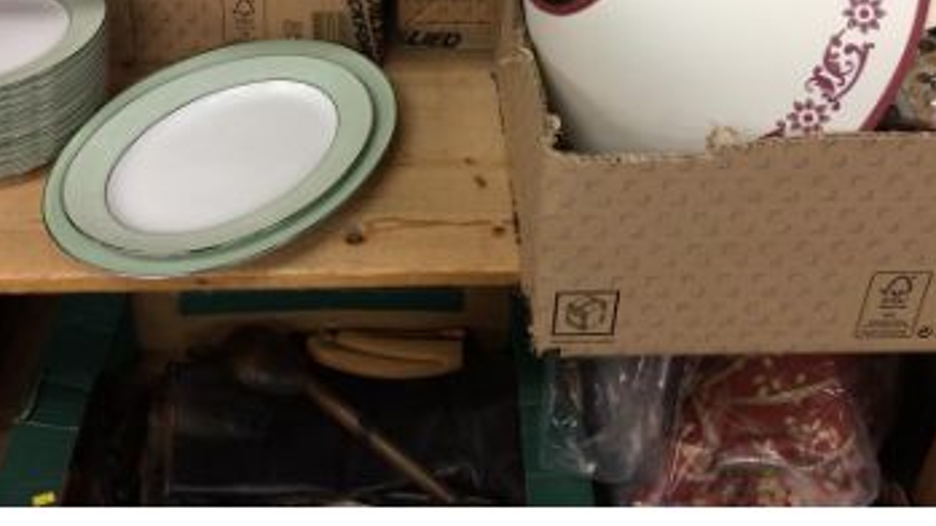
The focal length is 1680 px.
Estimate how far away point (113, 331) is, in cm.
151.4
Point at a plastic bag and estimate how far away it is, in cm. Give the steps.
Pixel: (776, 436)
Endpoints: (618, 495), (889, 406)
Apparent size = √((889 - 618)² + (495 - 406)²) = 285 px
True size ≈ 23.5 cm
Depth = focal length · true size / apparent size = 1680 · 23.5 / 285 = 138.5 cm
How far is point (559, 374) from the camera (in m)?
1.441
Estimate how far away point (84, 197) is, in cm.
119.2
